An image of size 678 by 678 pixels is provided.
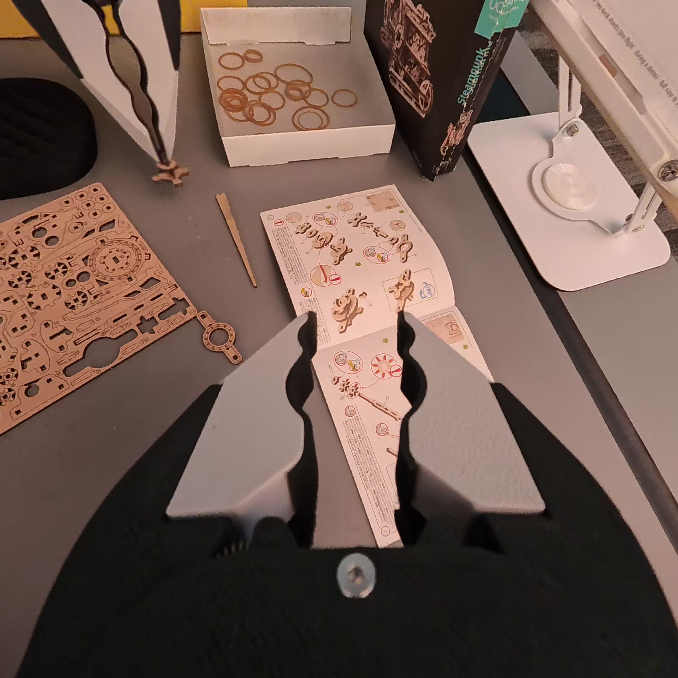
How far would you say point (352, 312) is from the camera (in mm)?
281

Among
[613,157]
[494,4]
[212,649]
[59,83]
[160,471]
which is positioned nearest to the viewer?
[212,649]

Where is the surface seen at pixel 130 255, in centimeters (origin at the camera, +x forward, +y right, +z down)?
(29.9, -17.4, -7.0)

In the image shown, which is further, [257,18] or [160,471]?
[257,18]

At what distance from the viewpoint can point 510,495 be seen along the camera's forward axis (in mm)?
62

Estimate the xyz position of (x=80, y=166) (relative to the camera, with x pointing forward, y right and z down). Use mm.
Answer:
(321, -229, -155)

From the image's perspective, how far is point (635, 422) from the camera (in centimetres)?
27.4

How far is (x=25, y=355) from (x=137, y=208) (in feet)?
0.489

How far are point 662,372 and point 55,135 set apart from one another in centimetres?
59.4

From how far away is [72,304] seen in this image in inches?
11.11

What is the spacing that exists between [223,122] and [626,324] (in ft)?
1.492

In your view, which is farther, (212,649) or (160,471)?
(160,471)

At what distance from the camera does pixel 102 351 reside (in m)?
0.273

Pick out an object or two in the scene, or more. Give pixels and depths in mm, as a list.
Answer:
- instruction leaflet (351, 254): 298 mm

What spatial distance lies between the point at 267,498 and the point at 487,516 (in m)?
0.042

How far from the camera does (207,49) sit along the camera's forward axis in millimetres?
357

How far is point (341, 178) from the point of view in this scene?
0.347 metres

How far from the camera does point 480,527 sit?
6.1cm
